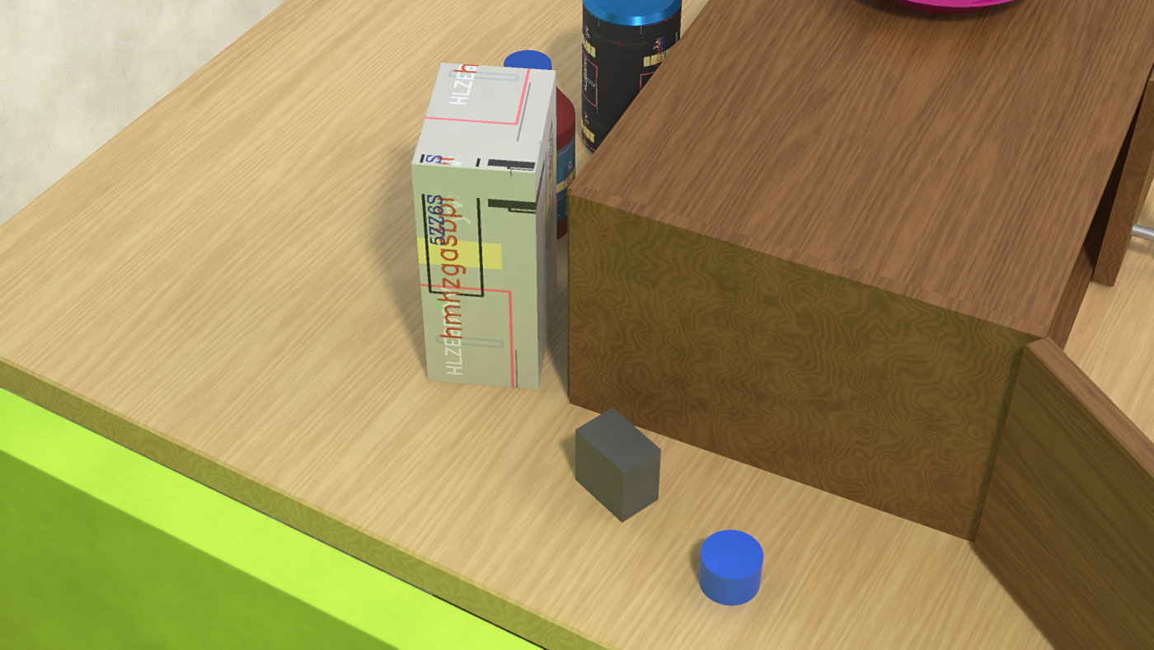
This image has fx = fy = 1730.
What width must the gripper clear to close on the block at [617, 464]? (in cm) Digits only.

6.1

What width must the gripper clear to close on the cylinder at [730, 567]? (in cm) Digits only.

3.2

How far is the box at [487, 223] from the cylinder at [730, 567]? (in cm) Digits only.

23.1

